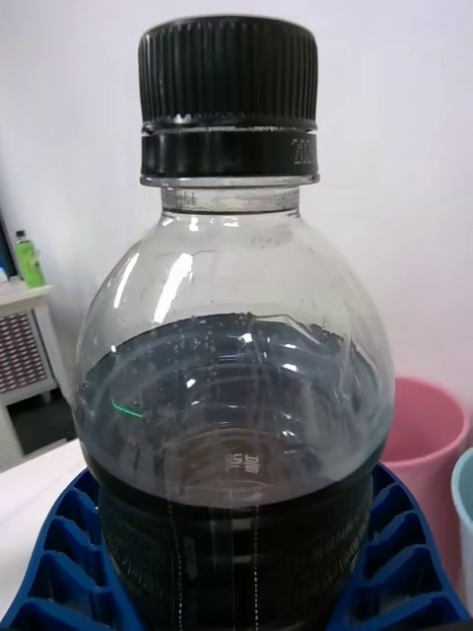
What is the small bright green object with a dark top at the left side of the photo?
It looks like a small green bottle with a dark cap.
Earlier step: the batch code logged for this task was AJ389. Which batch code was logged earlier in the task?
AJ389
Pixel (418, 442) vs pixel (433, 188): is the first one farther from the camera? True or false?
true
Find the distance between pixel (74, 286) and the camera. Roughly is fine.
~162 cm
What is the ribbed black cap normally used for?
Sealing the bottle
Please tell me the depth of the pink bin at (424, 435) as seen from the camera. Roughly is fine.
~41 cm
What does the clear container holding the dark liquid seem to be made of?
Clear plastic
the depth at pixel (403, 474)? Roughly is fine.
~29 cm
